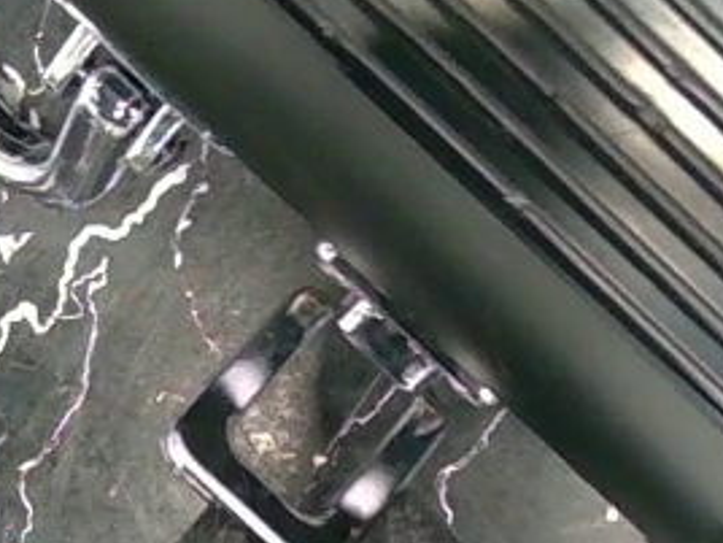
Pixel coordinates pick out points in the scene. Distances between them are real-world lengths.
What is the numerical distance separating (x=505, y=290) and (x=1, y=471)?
11.2 cm

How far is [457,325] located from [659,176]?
0.025 metres

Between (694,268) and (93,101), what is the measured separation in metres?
0.080

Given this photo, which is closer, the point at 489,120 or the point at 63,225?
the point at 489,120

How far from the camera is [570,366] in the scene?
0.120 m

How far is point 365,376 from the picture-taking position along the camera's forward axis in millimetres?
187

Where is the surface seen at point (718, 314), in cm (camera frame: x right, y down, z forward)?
(3.6, 0.4, 11.8)

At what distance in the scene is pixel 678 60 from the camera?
4.54 inches

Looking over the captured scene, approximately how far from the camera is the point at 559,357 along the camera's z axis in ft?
0.393

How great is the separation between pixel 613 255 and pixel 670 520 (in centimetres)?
2.9

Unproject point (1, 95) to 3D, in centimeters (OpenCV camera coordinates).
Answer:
(-5.6, -2.7, 18.3)

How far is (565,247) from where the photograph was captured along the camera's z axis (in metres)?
0.118

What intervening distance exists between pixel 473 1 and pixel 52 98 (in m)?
0.090

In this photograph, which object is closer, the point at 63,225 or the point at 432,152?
the point at 432,152

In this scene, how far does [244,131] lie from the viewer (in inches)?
4.82

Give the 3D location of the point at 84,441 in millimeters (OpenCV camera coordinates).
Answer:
(-46, 28, 193)

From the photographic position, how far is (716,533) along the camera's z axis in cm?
12.1

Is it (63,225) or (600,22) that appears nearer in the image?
(600,22)

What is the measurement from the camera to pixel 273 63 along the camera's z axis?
0.118 m

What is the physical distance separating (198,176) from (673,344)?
9.1cm

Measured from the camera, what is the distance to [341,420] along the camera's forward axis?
188 mm
